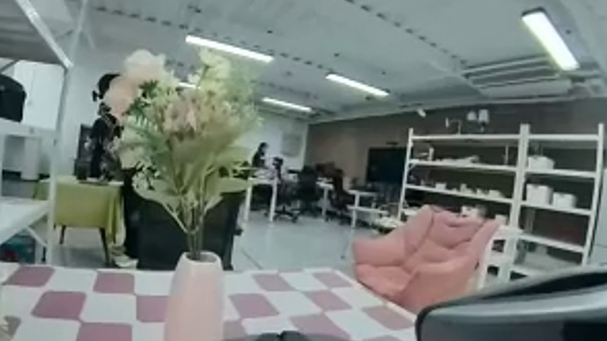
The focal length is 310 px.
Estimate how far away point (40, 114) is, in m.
4.05
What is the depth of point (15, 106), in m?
1.28
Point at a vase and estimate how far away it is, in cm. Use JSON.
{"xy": [190, 302], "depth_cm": 27.1}
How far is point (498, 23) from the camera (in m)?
2.73
